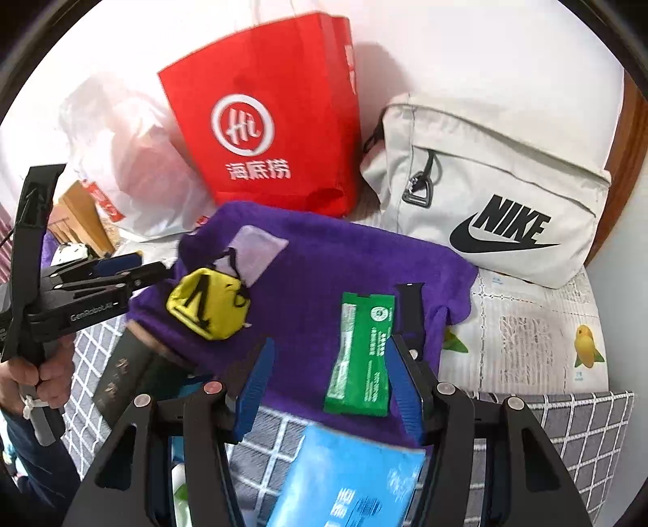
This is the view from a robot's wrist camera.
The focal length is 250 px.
Q1. Checking: how far is the spot at (141, 129) from the spot at (191, 365) in centimetres? A rough figure will do. Reply in plain English.
A1. Approximately 35 cm.

Q2. Which of the spot at (245, 92) or the spot at (312, 212) is the shorter distance from the camera? Reply in plain English.
A2. The spot at (245, 92) is closest.

Q3. If you stretched a string from the spot at (410, 193) straight to the spot at (312, 212), how long would it be in centimetres? A rough figure will do. Reply in plain English.
A3. I'd say 14 cm.

Q4. If I'm looking through this camera, how far away is the spot at (141, 129) in centimetres? A rough figure will do. Reply in plain English.
A4. Depth: 25 cm.

Q5. Estimate how far from the lens the spot at (234, 289) is. In centimetres, please. A rough figure will do. Reply in plain English.
A5. Depth: 26 cm.

Q6. whats closer to the camera the spot at (191, 365) or the spot at (210, 467)
Reply in plain English.
A6. The spot at (210, 467) is nearer the lens.

Q7. What's the distance from my viewpoint to the spot at (410, 193) in centimetres? A rough figure will do. Reply in plain English.
A7. The spot at (410, 193) sits about 25 cm away.

